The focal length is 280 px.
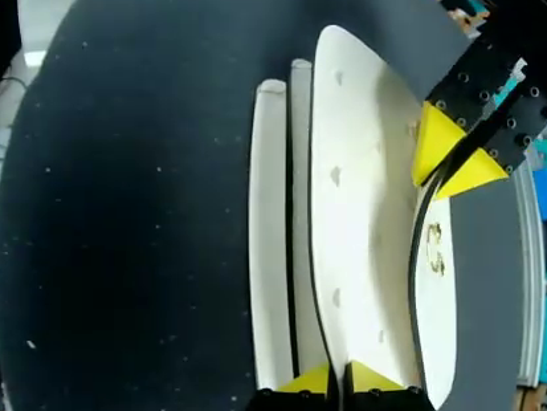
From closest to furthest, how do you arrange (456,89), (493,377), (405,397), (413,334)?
(405,397), (456,89), (413,334), (493,377)

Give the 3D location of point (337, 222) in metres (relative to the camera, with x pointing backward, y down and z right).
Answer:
(-0.110, 0.006, 0.025)

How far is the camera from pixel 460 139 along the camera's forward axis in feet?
0.35

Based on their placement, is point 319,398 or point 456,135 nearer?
point 319,398

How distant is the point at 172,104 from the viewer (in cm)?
13.3

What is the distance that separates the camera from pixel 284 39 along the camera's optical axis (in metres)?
0.18

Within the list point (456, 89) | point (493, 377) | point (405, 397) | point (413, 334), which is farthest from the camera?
point (493, 377)

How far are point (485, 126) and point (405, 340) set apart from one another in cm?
11.9

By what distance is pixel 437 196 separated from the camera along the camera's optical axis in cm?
12.5

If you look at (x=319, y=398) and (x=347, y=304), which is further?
(x=347, y=304)

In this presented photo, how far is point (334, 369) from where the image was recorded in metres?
0.09

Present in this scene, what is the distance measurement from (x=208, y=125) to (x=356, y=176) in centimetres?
7.9

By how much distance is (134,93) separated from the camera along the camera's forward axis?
124 mm

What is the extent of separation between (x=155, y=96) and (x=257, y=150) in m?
0.06

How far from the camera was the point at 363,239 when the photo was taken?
117 mm

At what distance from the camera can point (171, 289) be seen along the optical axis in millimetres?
114

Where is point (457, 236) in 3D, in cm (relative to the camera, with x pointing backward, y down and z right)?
(-24.3, 2.7, 18.7)

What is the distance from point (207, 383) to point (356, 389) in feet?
0.24

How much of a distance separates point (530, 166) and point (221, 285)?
1.10 metres

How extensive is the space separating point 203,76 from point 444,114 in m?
0.12

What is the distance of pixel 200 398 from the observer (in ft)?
0.34

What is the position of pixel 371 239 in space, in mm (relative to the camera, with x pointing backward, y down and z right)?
(-120, 15, 44)

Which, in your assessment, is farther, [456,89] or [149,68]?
[149,68]
